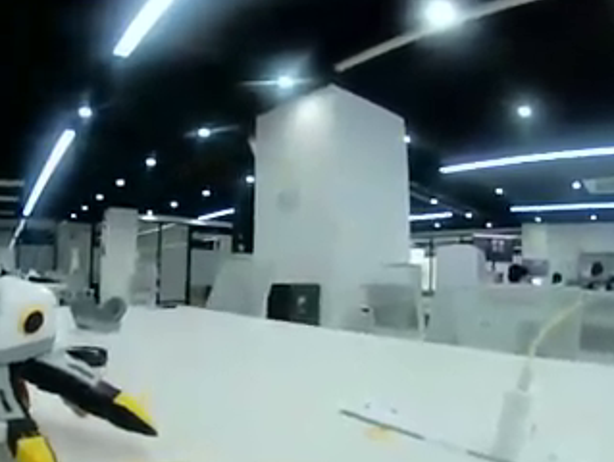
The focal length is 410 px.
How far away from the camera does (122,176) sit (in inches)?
186.18

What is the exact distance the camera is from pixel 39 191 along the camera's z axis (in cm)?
434.1

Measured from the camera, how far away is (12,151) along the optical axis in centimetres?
384.1

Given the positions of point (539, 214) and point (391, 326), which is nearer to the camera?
point (391, 326)

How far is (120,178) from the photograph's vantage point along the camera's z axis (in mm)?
4730

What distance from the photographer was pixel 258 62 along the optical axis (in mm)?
3219

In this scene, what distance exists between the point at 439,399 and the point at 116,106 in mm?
3936

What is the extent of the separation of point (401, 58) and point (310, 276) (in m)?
1.974

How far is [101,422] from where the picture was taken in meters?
0.334

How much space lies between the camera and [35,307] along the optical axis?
27.5 centimetres

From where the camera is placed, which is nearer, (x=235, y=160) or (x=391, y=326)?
(x=391, y=326)

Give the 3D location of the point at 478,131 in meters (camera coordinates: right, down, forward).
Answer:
(1.992, -1.146, 4.270)

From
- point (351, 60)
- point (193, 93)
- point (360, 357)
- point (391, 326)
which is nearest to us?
point (360, 357)

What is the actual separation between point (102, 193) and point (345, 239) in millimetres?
3398

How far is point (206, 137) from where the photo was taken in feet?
14.582

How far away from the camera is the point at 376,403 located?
1.549ft

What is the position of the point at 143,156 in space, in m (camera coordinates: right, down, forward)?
(-1.957, -0.948, 4.628)

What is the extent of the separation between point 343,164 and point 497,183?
10.987ft

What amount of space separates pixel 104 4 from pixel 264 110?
6.646 ft

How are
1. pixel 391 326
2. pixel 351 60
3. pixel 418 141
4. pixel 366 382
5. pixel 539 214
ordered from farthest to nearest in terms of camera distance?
pixel 539 214 → pixel 418 141 → pixel 351 60 → pixel 391 326 → pixel 366 382

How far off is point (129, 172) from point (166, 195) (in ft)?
1.842

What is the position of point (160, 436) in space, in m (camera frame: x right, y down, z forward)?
(-0.131, 0.192, 0.326)

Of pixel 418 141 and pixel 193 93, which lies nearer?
pixel 193 93
